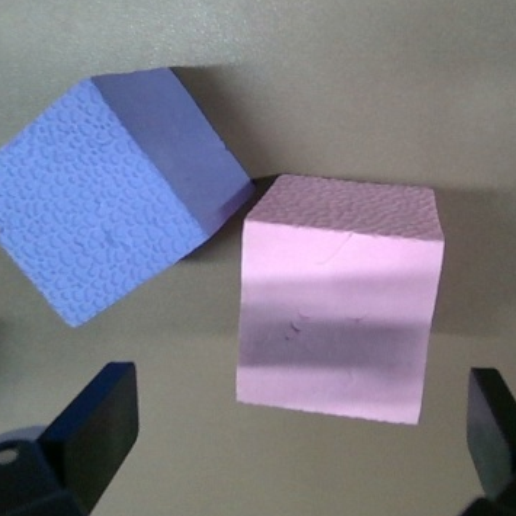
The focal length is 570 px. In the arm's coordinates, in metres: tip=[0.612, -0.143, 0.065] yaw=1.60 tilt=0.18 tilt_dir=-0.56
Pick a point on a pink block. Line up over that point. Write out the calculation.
Pink block: at (342, 256)
Going straight down, the gripper lands at: (310, 368)
Gap right in the image ≈ 0.011 m
Gap up in the image ≈ 0.038 m
Image right, in the arm's axes = (cos(yaw), sin(yaw)) = (cos(1.60), sin(1.60)) = (-0.029, 1.000)
Image up, in the arm's axes = (-sin(yaw), cos(yaw)) = (-1.000, -0.029)
Move = gap right × image right + gap up × image up = 0.011 × (-0.029, 1.000) + 0.038 × (-1.000, -0.029) = (-0.038, 0.010) m
New position = tip + move = (0.612, -0.143) + (-0.038, 0.010) = (0.574, -0.133) m
Length of the move = √((-0.038)² + 0.010²) = 0.039 m
Lined up already (within 0.02 m)? 0.039 ≥ 0.02, so no
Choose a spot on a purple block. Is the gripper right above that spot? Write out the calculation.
Purple block: at (119, 180)
Going straight down, the gripper lands at: (310, 368)
Gap right in the image ≈ -0.054 m
Gap up in the image ≈ 0.062 m
Image right, in the arm's axes = (cos(yaw), sin(yaw)) = (cos(1.60), sin(1.60)) = (-0.029, 1.000)
Image up, in the arm's axes = (-sin(yaw), cos(yaw)) = (-1.000, -0.029)
Move = gap right × image right + gap up × image up = -0.054 × (-0.029, 1.000) + 0.062 × (-1.000, -0.029) = (-0.060, -0.056) m
New position = tip + move = (0.612, -0.143) + (-0.060, -0.056) = (0.552, -0.199) m
Length of the move = √((-0.060)² + (-0.056)²) = 0.082 m
Lined up (within 0.02 m)? 0.082 ≥ 0.02, so no
